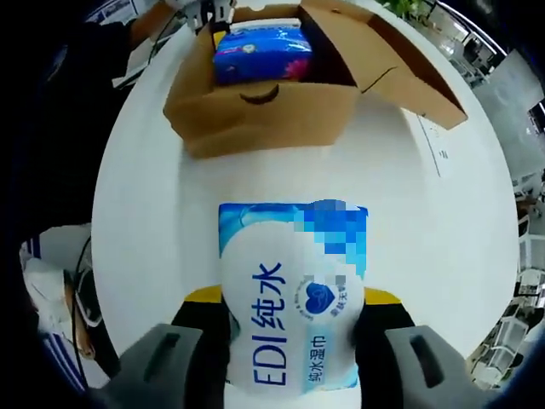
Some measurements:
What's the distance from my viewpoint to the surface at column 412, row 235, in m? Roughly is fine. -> Depth: 0.18 meters.
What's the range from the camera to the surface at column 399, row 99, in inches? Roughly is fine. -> I'd estimate 4 inches.
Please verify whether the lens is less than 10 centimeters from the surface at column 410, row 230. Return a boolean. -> false
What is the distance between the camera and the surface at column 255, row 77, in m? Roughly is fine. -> It's 0.20 meters away.
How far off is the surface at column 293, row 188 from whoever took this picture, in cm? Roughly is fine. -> Looks like 19 centimeters.
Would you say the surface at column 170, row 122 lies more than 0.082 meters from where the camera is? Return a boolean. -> true
